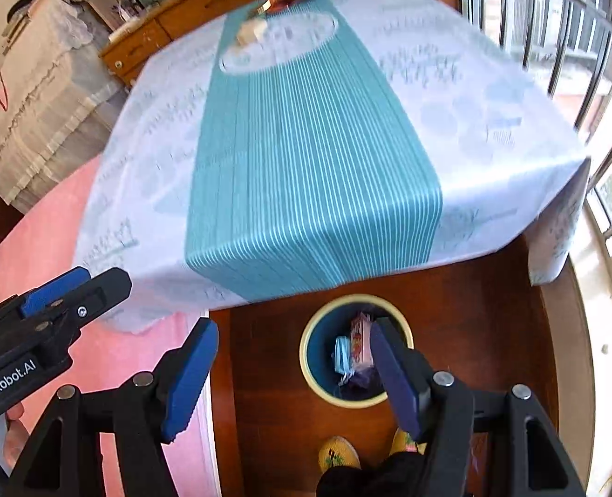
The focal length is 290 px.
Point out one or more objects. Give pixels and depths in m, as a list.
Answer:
- cream-rimmed blue trash bin (304, 352): 0.604 m

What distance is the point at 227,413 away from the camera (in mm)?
667

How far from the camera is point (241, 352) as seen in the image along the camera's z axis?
0.883 metres

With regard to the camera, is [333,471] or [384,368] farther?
[333,471]

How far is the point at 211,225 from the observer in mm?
261

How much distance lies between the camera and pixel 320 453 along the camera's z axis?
66.8 centimetres

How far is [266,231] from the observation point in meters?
0.239

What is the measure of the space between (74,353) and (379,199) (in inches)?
26.91

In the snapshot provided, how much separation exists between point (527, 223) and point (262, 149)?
1.007ft

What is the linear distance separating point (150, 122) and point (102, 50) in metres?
1.108

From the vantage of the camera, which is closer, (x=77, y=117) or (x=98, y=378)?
(x=98, y=378)

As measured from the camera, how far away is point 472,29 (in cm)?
26.6

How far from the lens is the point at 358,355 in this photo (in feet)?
2.108

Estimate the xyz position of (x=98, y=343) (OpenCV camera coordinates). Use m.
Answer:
(-0.412, 0.193, 0.442)

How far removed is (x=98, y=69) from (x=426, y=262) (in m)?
1.581

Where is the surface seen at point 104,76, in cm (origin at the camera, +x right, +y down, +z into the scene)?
(-99.0, -85.2, 96.8)

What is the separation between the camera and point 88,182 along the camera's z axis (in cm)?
68.0

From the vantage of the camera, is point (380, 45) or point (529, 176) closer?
point (529, 176)
